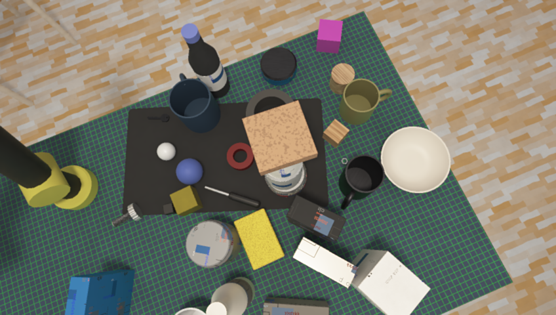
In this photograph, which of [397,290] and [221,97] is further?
[221,97]

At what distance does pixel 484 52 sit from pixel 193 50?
1599 millimetres

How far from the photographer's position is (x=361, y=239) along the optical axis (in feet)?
2.481

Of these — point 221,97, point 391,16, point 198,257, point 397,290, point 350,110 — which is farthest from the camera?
point 391,16

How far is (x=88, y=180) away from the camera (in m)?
0.782

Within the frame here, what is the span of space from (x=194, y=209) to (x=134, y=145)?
0.218m

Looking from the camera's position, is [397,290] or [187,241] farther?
[187,241]

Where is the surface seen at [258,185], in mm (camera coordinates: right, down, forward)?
(-44, 62, 794)

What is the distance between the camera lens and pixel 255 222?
74.3 centimetres

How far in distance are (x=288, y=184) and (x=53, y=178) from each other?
0.444 meters

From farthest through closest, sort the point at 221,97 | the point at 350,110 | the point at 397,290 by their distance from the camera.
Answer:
the point at 221,97 > the point at 350,110 > the point at 397,290

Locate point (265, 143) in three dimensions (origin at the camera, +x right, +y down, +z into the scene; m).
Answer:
(-0.016, -0.019, 0.476)

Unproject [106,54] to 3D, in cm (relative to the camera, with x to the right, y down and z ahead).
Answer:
(-87.9, -52.6, 183.4)

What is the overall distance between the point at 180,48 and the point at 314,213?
148.4cm

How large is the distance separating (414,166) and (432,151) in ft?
0.162

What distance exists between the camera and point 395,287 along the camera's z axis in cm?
53.0

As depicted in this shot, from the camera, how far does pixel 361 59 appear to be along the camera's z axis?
85.2 centimetres

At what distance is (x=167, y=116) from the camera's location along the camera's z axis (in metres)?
0.840

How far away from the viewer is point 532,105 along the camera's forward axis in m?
1.654

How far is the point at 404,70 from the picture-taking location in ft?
5.669

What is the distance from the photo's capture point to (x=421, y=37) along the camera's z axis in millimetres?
1763

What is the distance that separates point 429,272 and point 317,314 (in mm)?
255
